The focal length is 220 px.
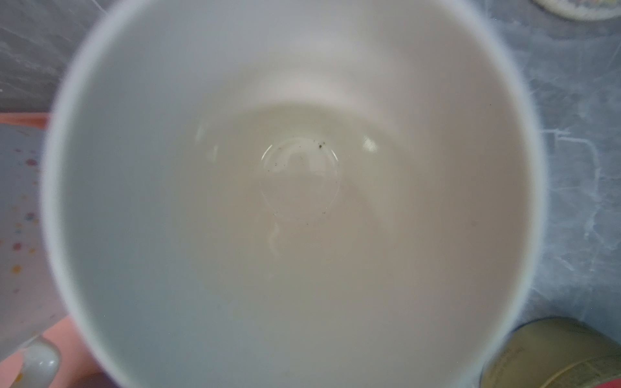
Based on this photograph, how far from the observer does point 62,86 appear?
135mm

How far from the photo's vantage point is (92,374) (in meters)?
0.154

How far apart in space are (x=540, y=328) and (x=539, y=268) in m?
0.038

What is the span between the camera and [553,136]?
137 millimetres

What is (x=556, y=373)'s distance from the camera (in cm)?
12.5

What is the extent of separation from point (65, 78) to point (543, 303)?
34.3 centimetres

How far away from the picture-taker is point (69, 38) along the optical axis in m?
0.132

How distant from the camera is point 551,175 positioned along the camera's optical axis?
0.140 metres

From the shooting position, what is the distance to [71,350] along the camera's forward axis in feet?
0.505

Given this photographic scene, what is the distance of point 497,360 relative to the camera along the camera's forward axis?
150 mm

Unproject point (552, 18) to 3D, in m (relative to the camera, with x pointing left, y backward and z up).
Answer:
(-0.148, -0.129, 0.094)

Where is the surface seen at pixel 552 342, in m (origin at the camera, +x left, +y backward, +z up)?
(-0.159, -0.139, -0.092)

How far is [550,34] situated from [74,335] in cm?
35.9

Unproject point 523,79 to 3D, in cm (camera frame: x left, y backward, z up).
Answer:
(-13.5, -13.3, 6.2)

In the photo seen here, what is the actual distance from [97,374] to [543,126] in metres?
0.337

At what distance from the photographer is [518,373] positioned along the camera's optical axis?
137 millimetres
